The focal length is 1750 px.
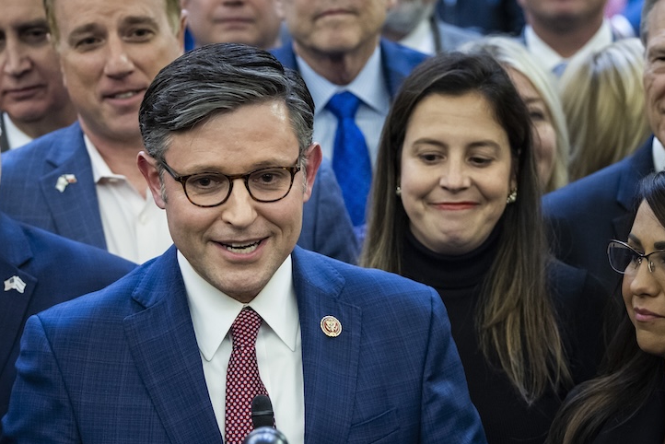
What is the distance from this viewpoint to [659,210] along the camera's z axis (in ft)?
11.3

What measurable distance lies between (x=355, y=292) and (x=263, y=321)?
0.58ft

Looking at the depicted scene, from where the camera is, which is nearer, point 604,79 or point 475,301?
point 475,301

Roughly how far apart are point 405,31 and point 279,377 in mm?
3088

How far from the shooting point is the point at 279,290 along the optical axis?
2995mm

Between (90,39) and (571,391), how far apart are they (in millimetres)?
1489

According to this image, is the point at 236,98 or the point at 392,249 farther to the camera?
the point at 392,249

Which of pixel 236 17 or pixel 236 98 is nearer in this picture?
pixel 236 98

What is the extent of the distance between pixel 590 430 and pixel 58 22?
172 centimetres

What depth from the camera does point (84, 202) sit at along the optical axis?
3965 mm

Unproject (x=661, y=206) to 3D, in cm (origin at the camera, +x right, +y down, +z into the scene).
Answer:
(64, -3, 344)

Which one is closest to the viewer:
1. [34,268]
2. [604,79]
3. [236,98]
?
[236,98]

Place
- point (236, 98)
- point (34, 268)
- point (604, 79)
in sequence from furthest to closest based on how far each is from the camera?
point (604, 79) → point (34, 268) → point (236, 98)

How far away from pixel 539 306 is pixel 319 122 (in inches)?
50.1

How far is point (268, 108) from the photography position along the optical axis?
2.91m

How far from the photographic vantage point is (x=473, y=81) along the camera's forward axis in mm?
3737

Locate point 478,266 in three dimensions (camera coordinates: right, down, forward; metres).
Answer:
(0.31, 0.09, 3.70)

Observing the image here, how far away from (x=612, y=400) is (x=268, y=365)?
0.78 metres

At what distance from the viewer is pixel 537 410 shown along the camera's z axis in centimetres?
352

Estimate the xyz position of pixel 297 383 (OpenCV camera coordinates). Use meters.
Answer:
(-0.06, 0.27, 2.96)

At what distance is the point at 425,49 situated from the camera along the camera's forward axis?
581cm

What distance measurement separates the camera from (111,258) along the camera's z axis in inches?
141

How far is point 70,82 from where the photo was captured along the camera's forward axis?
4171 millimetres
